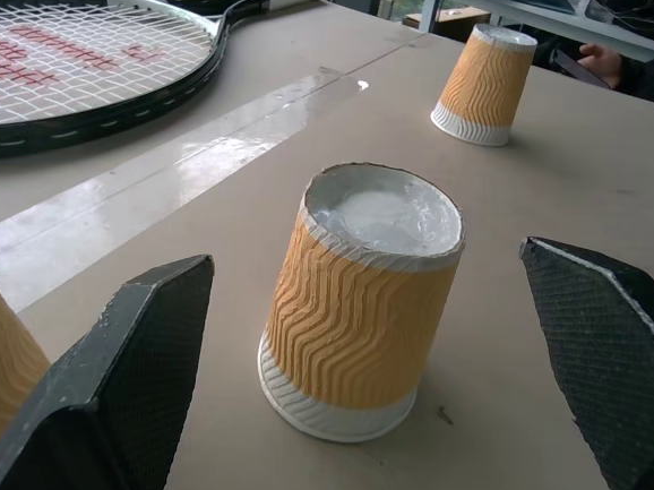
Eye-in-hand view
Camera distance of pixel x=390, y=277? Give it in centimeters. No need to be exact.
Around 13 cm.
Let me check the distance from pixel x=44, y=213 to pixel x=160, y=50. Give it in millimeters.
241 mm or so.
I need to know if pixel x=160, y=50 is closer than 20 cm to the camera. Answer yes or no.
No
